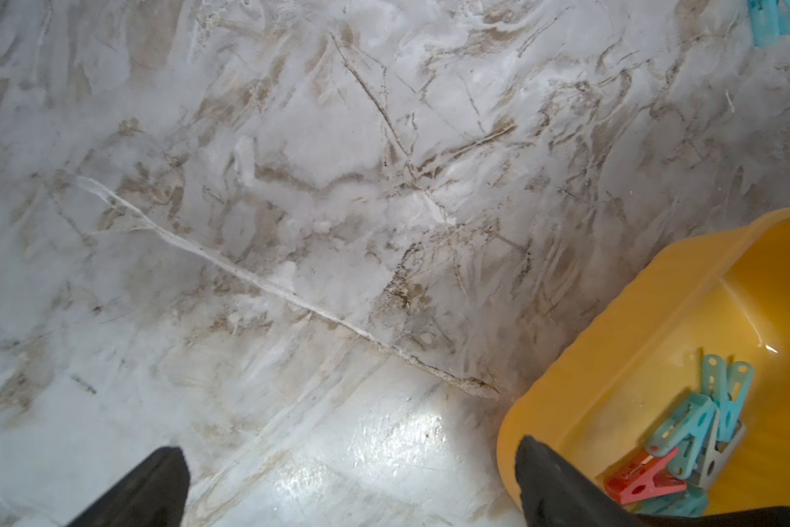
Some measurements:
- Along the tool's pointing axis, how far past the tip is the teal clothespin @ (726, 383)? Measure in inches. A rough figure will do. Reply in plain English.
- Projected onto the approach axis, the distance from the fingertips to the teal clothespin @ (726, 383) comes to 5 in.
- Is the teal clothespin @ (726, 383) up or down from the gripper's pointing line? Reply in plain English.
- In the gripper's own frame, the vertical direction toward the teal clothespin @ (726, 383) is down.
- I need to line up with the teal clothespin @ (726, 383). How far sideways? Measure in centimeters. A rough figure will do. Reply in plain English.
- The side offset from the fingertips to the teal clothespin @ (726, 383) works out to 27 cm to the right.
